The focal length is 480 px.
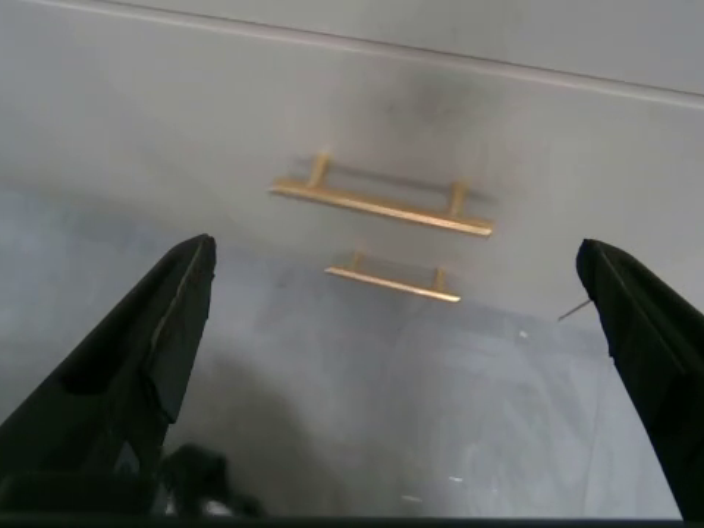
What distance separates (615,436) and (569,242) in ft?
1.467

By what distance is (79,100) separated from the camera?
0.352 meters

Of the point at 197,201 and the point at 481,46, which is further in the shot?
the point at 197,201

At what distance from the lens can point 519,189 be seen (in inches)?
11.51

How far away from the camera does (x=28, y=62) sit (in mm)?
317

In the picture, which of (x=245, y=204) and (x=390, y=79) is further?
(x=245, y=204)

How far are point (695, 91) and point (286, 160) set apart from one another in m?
0.245

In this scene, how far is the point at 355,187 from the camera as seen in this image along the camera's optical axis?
358 mm

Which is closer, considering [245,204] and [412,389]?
[245,204]

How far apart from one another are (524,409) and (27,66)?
0.671 meters

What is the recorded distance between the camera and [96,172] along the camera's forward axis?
1.690 ft

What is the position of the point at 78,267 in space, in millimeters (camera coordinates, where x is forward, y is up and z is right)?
(830, -6, -466)

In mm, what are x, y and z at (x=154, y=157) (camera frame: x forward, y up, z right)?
(419, 92, -170)

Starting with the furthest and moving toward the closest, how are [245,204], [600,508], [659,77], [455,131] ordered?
[600,508] → [245,204] → [455,131] → [659,77]

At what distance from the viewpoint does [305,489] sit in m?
0.682

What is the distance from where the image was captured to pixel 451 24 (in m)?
0.186

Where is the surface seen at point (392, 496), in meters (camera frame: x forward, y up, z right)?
(0.665, -0.322, 0.056)

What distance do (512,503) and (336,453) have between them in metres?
0.249

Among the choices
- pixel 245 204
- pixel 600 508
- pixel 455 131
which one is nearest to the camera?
pixel 455 131

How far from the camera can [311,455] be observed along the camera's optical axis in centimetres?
69.4

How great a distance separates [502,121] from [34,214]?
0.906m

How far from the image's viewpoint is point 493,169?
27.9 cm

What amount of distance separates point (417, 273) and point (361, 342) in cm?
23.9
